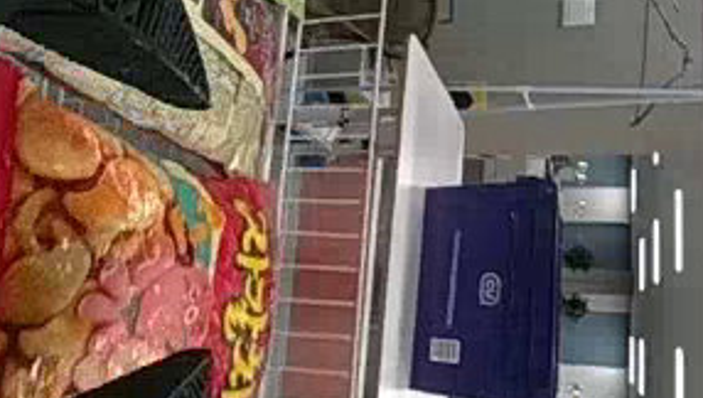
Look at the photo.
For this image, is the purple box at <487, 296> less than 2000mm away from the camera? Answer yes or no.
Yes

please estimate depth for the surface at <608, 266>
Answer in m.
7.928m

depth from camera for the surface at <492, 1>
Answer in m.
2.289m

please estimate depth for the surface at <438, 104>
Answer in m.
1.446m

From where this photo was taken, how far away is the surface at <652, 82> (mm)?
1931mm

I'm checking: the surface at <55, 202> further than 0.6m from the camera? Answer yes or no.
No

